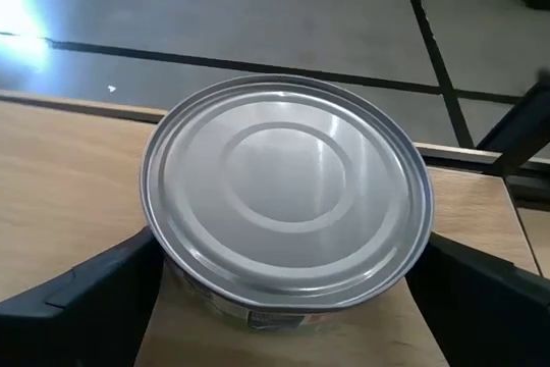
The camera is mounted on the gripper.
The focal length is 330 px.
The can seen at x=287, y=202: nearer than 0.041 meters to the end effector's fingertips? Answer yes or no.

Yes.

